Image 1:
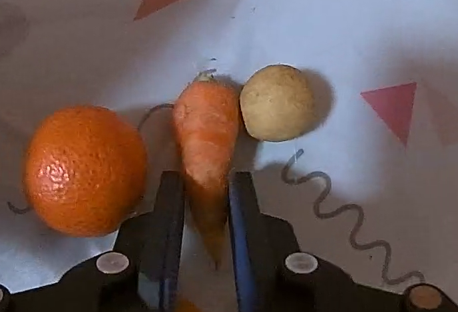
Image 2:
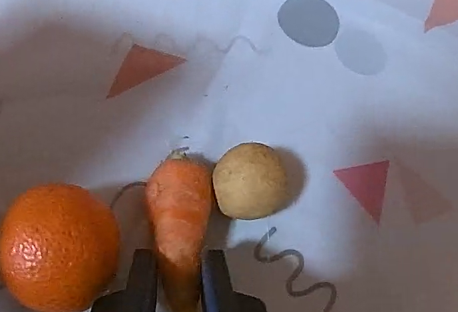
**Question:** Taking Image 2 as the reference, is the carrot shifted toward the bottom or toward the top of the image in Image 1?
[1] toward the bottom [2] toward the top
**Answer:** [2] toward the top

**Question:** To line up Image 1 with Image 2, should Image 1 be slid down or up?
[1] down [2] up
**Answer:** [1] down

